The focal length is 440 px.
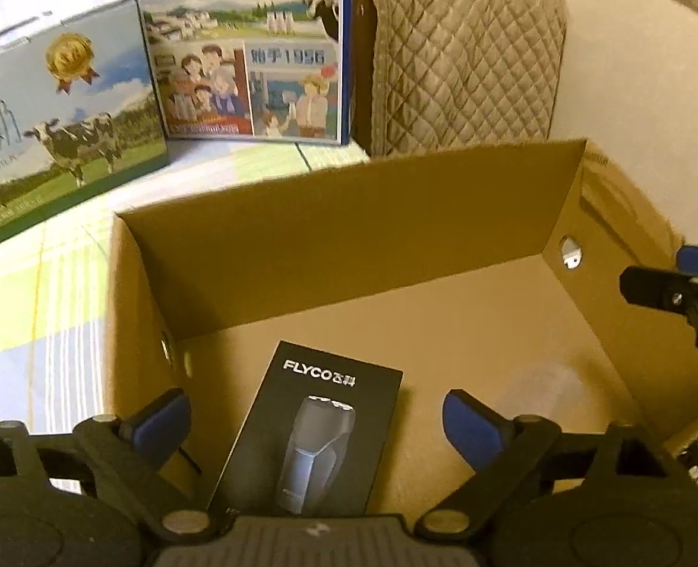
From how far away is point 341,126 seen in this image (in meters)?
0.462

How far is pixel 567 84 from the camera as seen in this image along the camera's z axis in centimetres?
68.3

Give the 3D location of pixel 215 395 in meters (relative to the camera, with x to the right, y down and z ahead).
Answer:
(-0.092, 0.078, 0.290)

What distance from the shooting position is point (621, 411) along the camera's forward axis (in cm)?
29.1

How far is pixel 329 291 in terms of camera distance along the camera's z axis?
1.082 ft

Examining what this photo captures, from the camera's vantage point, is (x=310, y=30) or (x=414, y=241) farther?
(x=310, y=30)

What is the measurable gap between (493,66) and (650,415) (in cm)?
54.9

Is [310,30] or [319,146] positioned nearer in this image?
[310,30]

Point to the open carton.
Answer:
(347,241)

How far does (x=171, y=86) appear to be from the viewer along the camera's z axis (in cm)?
43.1

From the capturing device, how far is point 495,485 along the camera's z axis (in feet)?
0.229

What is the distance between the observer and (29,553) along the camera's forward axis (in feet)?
0.135

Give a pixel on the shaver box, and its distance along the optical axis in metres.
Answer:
(312, 433), 0.233 metres

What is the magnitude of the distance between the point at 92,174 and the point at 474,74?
0.542m

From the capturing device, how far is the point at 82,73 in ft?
1.052

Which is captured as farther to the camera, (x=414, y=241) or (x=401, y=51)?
(x=401, y=51)

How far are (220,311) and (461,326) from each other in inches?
7.17

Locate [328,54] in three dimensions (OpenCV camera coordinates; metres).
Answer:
(-0.017, -0.226, 0.397)

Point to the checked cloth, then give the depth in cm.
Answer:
(3,301), 32.6 cm

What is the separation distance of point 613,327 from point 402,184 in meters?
0.207
